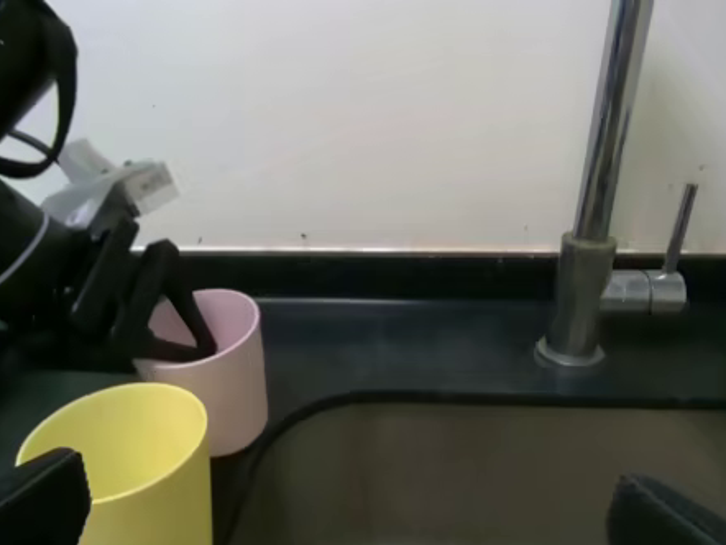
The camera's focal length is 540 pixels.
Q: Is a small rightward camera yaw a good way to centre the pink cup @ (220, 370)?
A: no
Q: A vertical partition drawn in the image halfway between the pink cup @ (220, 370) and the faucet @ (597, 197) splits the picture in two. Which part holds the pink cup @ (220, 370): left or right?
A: left
